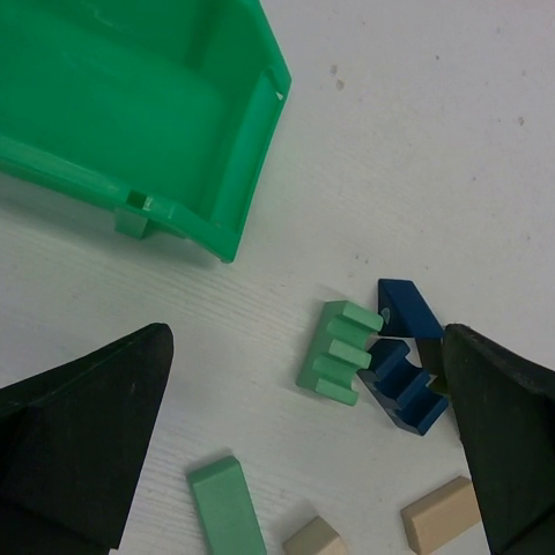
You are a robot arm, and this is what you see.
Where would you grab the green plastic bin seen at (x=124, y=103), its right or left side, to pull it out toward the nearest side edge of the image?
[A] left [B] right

A

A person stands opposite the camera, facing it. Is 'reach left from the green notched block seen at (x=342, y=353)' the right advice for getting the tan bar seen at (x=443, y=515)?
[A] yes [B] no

A

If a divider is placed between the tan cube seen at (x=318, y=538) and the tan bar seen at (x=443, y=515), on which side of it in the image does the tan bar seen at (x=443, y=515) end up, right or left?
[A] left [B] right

B

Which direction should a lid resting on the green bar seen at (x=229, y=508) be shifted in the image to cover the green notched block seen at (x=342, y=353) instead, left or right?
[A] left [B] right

B

